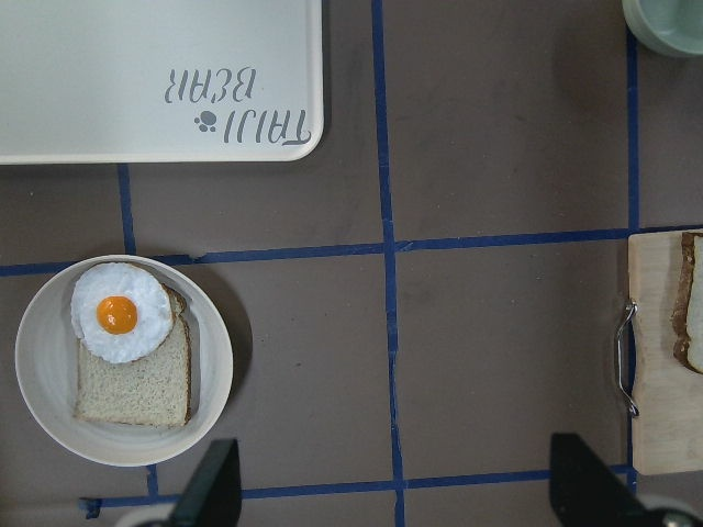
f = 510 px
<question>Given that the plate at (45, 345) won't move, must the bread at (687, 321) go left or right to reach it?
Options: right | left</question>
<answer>left</answer>
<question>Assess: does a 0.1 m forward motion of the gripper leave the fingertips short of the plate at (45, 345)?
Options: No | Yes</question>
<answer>Yes</answer>
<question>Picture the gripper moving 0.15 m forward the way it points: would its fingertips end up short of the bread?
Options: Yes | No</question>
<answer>Yes</answer>
